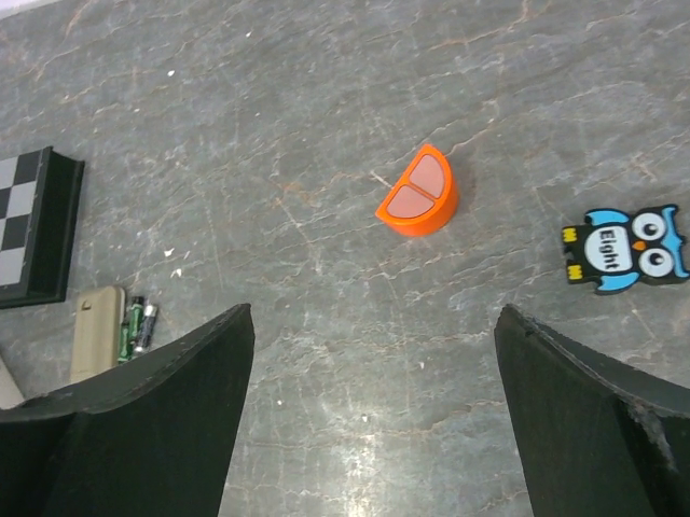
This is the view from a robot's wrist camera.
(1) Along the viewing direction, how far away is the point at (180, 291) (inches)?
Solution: 17.1
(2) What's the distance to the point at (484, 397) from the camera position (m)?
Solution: 0.307
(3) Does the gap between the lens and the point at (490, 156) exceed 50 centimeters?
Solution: No.
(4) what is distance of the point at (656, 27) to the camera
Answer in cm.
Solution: 31.7
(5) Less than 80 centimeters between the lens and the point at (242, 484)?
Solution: Yes.
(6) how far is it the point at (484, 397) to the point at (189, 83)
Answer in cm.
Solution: 42.1
